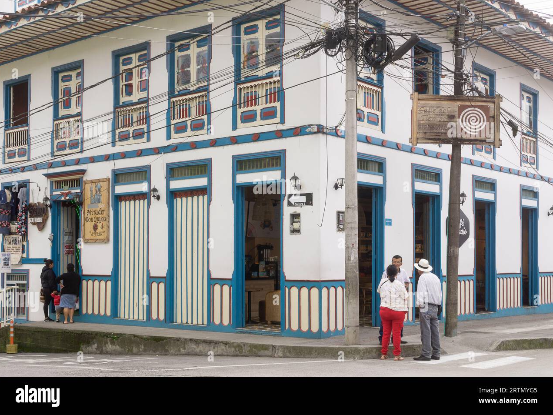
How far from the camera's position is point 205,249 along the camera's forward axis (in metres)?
16.1

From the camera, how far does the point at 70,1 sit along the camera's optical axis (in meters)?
17.3

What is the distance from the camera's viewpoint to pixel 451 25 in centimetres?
1484

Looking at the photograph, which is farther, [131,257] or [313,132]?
[131,257]

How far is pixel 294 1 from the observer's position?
14648mm

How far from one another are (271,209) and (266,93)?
137 inches

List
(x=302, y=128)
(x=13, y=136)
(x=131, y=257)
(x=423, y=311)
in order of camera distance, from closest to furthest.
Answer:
(x=423, y=311) < (x=302, y=128) < (x=131, y=257) < (x=13, y=136)

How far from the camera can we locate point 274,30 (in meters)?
15.0

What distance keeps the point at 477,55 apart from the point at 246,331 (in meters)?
10.2

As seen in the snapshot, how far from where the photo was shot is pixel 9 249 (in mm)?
20859

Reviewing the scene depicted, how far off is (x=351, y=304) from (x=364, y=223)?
5.30 meters

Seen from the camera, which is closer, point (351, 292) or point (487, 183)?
point (351, 292)

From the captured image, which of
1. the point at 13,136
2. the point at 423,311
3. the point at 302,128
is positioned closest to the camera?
the point at 423,311

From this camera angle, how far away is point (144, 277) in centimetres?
1742

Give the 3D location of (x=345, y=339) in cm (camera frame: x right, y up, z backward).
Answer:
(126, -242, -1289)

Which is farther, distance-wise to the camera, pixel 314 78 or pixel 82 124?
pixel 82 124

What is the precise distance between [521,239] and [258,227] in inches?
347

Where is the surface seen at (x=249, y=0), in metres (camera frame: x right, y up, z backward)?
(-0.59, 4.51, -15.31)

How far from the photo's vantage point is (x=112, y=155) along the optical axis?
1828cm

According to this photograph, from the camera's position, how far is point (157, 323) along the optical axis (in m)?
17.0

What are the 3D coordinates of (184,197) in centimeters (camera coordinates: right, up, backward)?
(-217, 24, -1666)

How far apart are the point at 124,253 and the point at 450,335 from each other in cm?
843

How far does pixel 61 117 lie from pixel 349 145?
10.0 meters
